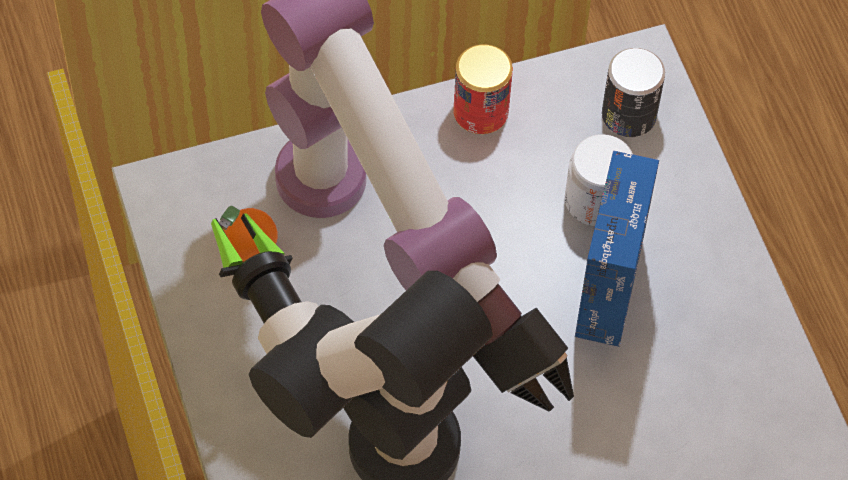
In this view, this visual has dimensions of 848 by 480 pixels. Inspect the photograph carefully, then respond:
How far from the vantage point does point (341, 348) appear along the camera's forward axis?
8.641 feet

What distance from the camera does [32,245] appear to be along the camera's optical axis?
3847mm

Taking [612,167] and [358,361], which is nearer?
[358,361]

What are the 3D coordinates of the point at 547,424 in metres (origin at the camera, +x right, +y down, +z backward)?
(0.153, 0.229, -2.924)

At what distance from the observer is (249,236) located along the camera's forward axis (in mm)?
2979

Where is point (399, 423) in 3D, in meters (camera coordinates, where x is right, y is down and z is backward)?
(-0.028, 0.211, -2.711)

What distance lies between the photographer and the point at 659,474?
2.893 m

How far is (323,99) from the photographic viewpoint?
112.71 inches

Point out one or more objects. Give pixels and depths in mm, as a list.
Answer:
- can (482,89): 3040 mm

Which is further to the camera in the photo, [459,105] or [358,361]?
[459,105]

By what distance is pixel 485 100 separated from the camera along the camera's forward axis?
10.035 ft

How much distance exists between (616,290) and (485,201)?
29.3 cm

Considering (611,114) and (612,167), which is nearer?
(612,167)

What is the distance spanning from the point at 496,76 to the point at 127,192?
1.654ft

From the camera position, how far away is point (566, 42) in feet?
12.075

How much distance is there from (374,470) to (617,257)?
0.390 metres

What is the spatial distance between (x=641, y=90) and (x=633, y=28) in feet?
3.486

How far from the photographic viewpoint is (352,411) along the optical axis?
9.094 ft
